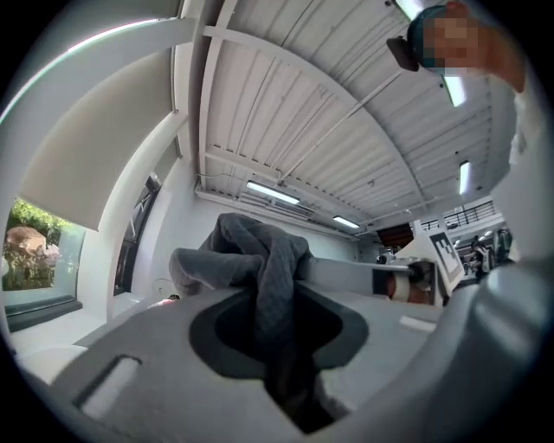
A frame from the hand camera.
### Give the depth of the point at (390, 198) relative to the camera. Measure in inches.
Depth: 107.8 in.

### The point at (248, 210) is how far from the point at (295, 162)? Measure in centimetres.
approx 195.4 cm

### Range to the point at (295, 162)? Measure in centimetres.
The depth is 223.3 cm.

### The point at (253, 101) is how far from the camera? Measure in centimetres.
Around 128.8 cm.

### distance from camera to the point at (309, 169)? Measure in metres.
Looks like 2.357 m.

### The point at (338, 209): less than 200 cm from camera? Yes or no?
No

